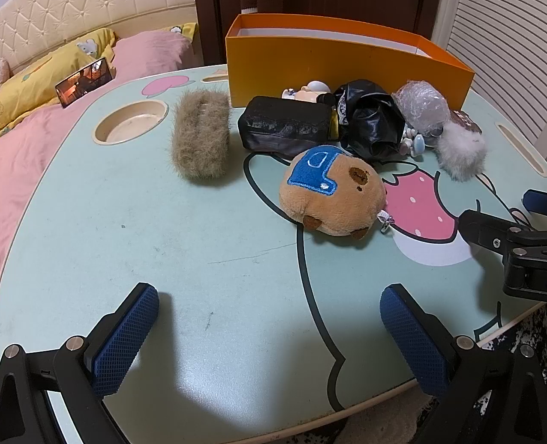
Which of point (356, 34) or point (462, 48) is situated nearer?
point (356, 34)

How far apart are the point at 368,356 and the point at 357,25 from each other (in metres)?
0.337

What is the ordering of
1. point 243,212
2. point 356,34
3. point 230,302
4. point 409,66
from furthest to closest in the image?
point 356,34
point 409,66
point 243,212
point 230,302

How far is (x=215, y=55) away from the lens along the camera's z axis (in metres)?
0.736

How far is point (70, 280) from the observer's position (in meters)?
0.112

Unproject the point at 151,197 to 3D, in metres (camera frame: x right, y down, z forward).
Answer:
(-0.076, -0.015, 0.150)

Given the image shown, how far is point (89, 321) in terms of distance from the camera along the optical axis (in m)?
0.100

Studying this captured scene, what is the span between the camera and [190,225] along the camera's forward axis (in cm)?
13.8

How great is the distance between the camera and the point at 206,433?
7.6 cm

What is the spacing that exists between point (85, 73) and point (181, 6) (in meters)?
0.378

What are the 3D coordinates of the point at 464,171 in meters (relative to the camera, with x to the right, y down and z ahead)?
(0.147, -0.037, 0.161)

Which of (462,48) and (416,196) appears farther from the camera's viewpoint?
(462,48)

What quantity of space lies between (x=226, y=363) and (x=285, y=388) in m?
0.026

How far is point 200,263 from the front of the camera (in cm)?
12.4

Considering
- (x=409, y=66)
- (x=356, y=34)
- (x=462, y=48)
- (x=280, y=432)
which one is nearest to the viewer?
(x=280, y=432)

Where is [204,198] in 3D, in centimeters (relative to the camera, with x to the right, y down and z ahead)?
(-4.0, -1.4, 15.0)

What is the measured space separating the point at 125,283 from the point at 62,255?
0.179ft

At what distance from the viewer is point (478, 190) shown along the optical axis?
6.40 inches

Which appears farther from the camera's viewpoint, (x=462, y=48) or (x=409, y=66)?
(x=462, y=48)

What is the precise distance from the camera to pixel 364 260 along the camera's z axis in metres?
0.127

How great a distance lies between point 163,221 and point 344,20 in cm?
30.0

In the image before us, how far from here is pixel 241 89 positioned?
7.91 inches

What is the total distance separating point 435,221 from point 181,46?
0.762 metres
